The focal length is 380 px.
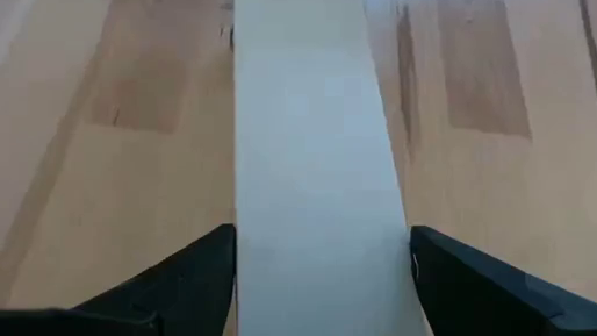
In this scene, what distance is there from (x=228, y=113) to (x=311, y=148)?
0.07 metres

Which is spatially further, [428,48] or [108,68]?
[428,48]

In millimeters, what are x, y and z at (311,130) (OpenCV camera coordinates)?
(4, -11, 116)

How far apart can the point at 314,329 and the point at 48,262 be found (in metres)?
0.11

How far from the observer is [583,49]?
8.13 inches

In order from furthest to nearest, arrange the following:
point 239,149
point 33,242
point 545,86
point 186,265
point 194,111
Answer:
point 545,86
point 194,111
point 33,242
point 239,149
point 186,265

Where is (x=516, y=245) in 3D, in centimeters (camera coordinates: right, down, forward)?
(9.1, 3.2, 15.6)

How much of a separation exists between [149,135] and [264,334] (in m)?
0.10

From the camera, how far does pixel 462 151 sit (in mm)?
173

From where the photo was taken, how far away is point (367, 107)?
12.4 centimetres

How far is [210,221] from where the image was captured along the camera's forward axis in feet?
0.48

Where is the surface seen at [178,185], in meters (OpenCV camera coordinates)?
(-0.049, 0.007, 0.152)

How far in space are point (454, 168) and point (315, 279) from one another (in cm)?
10.3

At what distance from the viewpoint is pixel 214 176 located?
0.15 meters

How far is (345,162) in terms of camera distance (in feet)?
0.37

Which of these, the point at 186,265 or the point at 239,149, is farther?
the point at 239,149

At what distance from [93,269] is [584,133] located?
8.91 inches

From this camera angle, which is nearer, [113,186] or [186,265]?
[186,265]

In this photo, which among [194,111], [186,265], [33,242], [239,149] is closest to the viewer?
[186,265]

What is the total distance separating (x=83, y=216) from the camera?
0.468 ft

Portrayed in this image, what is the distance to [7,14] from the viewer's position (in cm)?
17.7

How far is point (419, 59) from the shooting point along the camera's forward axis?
193mm

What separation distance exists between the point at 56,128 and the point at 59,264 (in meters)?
0.06
